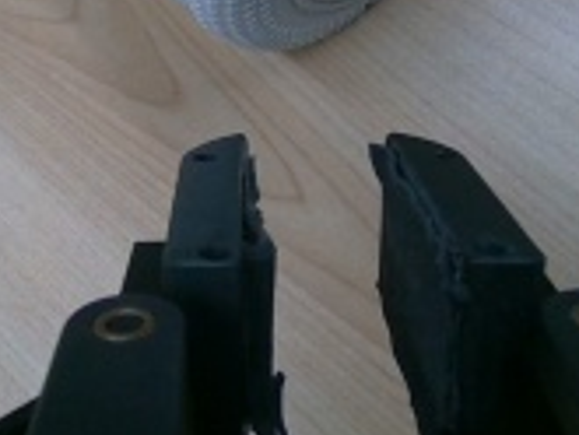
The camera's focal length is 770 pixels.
Not the pixel distance, the real one: how far is the spot at pixel (110, 254) from the spot at pixel (78, 1)? No need to be exact. Answer: Around 3 in, point to point.
Depth reading at the spot at pixel (482, 82)? No need to be exact. Answer: It's about 7 in away.
Find the depth of the spot at pixel (78, 1). No need to be exact. Answer: It's 8 in away.
Which of the two, the spot at pixel (78, 320) or the spot at pixel (1, 324), is further from the camera? Answer: The spot at pixel (1, 324), by depth.
Using depth, how far is the spot at pixel (1, 324) from the spot at pixel (366, 257)? No need to be exact. Answer: It's about 4 in.
